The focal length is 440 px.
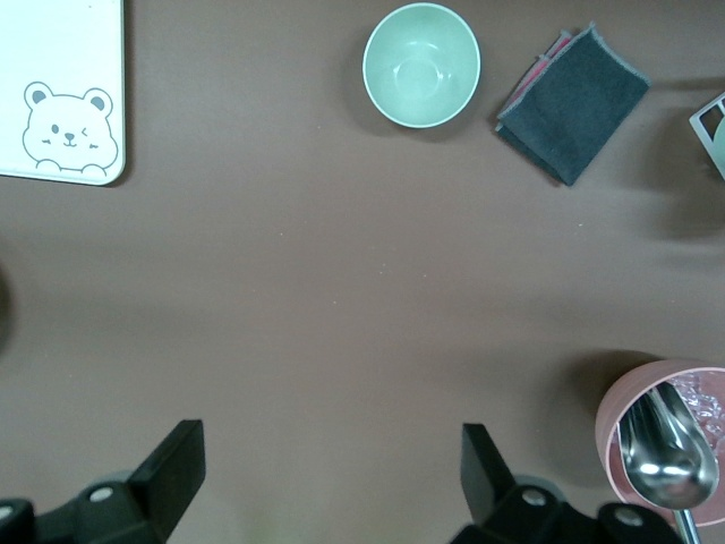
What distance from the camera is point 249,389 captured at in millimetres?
585

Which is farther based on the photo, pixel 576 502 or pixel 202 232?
pixel 576 502

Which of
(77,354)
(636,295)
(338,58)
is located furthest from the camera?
(77,354)

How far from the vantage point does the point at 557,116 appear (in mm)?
485

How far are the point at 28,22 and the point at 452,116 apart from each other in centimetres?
49.3

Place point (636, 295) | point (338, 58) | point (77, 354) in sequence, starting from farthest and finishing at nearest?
point (77, 354) > point (636, 295) > point (338, 58)

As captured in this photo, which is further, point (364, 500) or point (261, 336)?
point (364, 500)

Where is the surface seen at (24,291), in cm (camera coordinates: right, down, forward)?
(-44.6, 2.4, 56.7)

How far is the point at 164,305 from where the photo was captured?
56.5cm

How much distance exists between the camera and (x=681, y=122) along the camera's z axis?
498 mm

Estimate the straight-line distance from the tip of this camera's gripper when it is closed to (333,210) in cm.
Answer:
39.4

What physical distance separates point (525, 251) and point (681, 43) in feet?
0.916

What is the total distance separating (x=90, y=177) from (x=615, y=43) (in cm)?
63.2

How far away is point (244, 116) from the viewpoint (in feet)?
1.684

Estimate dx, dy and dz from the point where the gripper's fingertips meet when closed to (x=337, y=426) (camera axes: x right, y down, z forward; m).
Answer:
(-0.027, 0.147, 0.428)

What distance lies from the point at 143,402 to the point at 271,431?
179mm

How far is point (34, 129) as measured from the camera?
0.522 metres

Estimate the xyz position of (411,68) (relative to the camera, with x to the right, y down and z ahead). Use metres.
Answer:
(0.051, -0.227, 0.484)

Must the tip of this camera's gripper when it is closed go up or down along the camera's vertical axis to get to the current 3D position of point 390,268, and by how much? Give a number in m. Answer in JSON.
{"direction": "up", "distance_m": 0.067}

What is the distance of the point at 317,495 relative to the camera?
61.5 cm

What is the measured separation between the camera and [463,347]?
1.844 ft

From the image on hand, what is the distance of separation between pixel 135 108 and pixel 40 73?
11.5cm

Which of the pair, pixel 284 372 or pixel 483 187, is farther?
pixel 284 372

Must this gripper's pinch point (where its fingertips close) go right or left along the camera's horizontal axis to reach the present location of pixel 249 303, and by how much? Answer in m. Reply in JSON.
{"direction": "left", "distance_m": 0.137}

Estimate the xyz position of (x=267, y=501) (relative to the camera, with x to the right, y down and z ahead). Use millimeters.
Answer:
(-139, 324, 620)

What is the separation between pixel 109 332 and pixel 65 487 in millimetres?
255

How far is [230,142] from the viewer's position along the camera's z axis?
0.520 m
